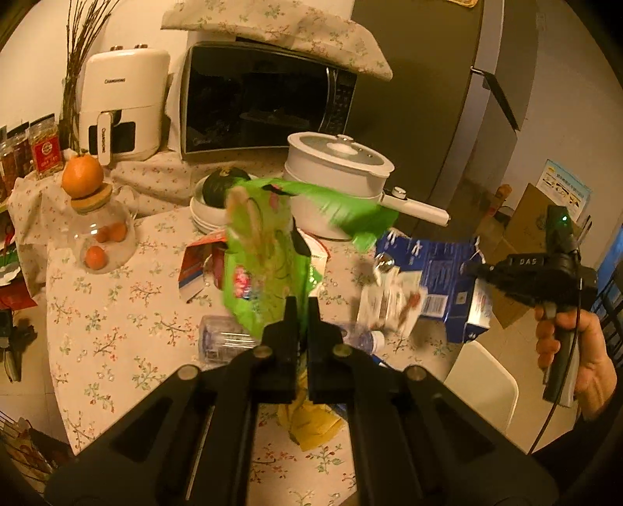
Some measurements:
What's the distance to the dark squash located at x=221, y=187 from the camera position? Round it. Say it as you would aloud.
Forty-one centimetres.
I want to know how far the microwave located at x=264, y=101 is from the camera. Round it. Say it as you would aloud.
Forty-six centimetres.
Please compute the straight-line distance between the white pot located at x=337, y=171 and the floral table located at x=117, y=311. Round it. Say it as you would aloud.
Forty-three centimetres.
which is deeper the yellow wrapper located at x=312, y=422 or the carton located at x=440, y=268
The carton.
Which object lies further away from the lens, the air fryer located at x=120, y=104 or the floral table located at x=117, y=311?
The air fryer.
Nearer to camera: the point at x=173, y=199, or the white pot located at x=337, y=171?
The white pot located at x=337, y=171.
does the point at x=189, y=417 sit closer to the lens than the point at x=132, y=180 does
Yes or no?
Yes.
